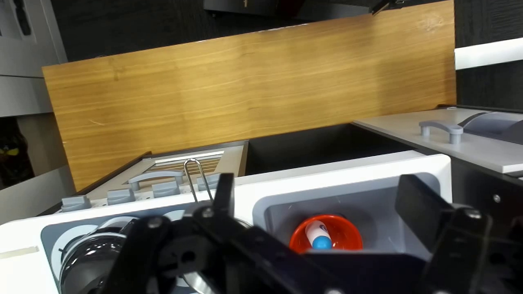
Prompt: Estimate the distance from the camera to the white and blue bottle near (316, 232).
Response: 44.3 centimetres

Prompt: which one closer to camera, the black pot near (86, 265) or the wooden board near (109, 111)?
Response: the black pot

